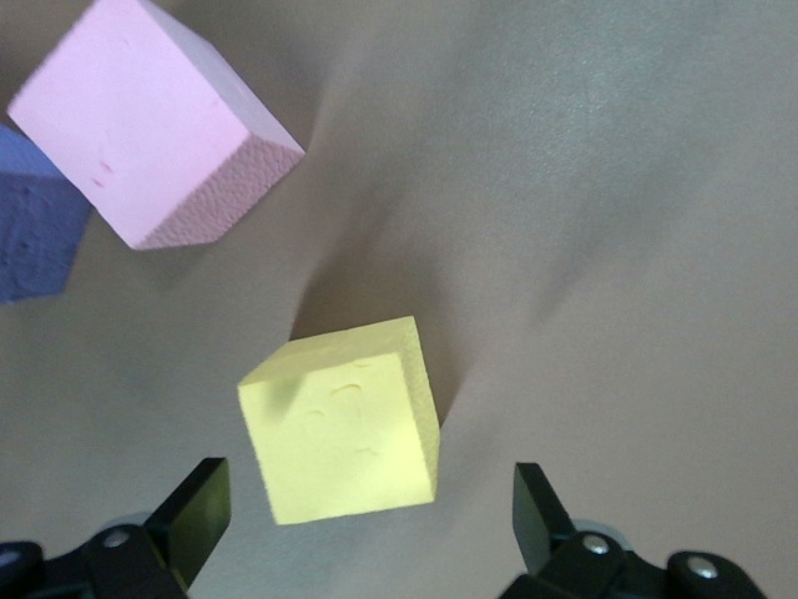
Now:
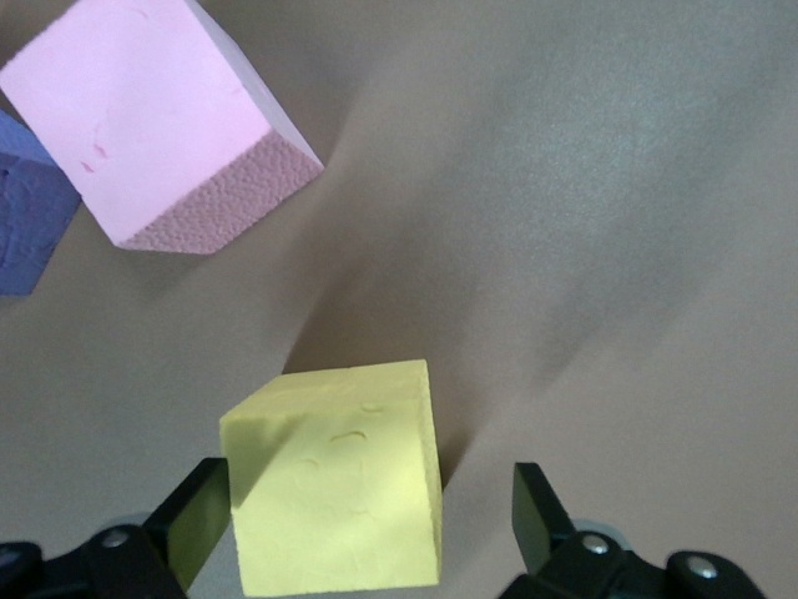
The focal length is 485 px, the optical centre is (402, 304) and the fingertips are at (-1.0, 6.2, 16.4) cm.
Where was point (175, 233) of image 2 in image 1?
[180, 231]
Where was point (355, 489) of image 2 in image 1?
[357, 432]
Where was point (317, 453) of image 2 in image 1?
[322, 405]
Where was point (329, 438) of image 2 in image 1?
[330, 391]
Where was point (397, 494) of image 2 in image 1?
[392, 433]
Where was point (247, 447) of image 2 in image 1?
[263, 405]
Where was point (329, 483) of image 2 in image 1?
[335, 428]
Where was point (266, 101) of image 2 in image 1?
[244, 102]
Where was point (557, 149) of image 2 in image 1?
[516, 113]
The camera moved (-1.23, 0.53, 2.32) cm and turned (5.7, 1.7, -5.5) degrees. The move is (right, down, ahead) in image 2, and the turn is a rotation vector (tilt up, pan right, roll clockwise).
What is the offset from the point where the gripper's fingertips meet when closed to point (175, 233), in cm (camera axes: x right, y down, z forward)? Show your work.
Match in image 1: (180, 231)
Lens distortion: small
With the camera's turn undone = (180, 231) rotated by (-5.7, -1.7, 5.5) degrees = (171, 257)
Shift in y = 257 − 233 = 24 px
Pixels from centre = 257 − 304 = -47 px
Depth = (focal length × move down − pixels from centre × move ahead) ÷ shift = (485 × 0.53 − (-47) × 2.32) ÷ 24 = (257.05 − (-109.04)) ÷ 24 = 366.09 ÷ 24 = 15.3 cm
Right of the camera = (x − centre x) × depth ÷ focal length = (175 − 402) × 15.3 ÷ 485 = -7.2 cm
Down from the camera = (y − centre y) × depth ÷ focal length = (233 − 304) × 15.3 ÷ 485 = -2.2 cm
Offset = (right, down, depth) − fingertips = (-7.2, -2.2, 15.3) − (-1.0, 6.2, 16.4) = (-6.2, -8.4, -1.1) cm
Between the fingers? no
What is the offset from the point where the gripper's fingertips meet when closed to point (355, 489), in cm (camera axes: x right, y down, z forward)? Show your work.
Match in image 1: (357, 432)
Lens distortion: small
With the camera's turn undone = (357, 432) rotated by (-5.7, -1.7, 5.5) degrees = (326, 480)
Shift in x = 326 − 355 = -29 px
Pixels from centre = 326 − 402 = -76 px
Depth = (focal length × move right − pixels from centre × move ahead) ÷ shift = (485 × (-1.23) − (-76) × 2.32) ÷ (-29) = (-596.55 − (-176.32)) ÷ (-29) = -420.23 ÷ (-29) = 14.5 cm
Right of the camera = (x − centre x) × depth ÷ focal length = (355 − 402) × 14.5 ÷ 485 = -1.4 cm
Down from the camera = (y − centre y) × depth ÷ focal length = (489 − 304) × 14.5 ÷ 485 = 5.5 cm
Offset = (right, down, depth) − fingertips = (-1.4, 5.5, 14.5) − (-1.0, 6.2, 16.4) = (-0.4, -0.7, -1.9) cm
Between the fingers? yes
